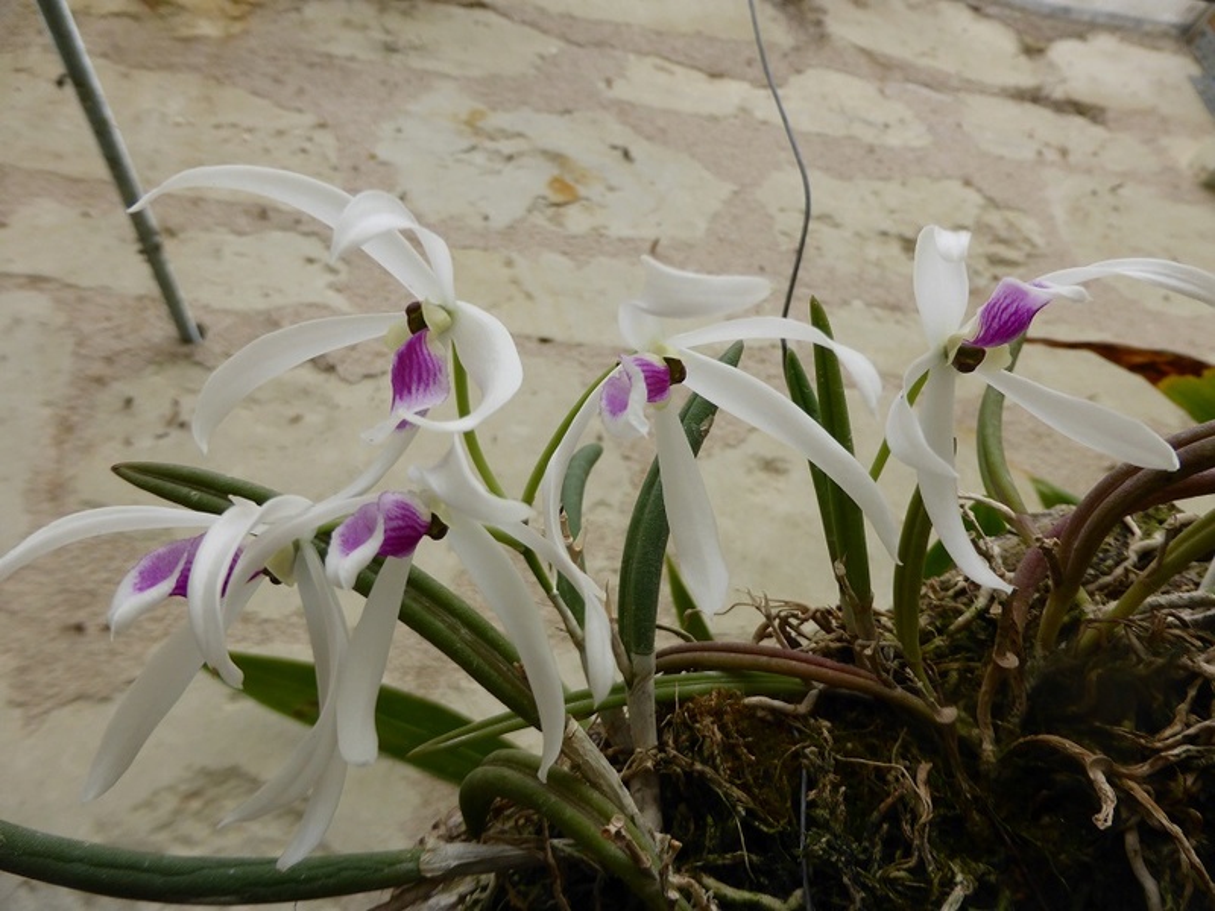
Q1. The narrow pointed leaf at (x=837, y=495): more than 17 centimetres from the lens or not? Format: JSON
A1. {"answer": true}

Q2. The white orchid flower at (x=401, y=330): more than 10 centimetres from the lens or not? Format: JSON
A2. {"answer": true}

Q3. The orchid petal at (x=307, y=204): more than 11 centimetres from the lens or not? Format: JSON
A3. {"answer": true}

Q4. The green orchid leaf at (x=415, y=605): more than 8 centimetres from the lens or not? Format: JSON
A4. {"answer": true}

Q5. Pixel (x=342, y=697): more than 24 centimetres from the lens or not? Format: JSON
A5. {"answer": false}

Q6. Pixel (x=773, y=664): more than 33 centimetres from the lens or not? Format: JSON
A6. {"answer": false}

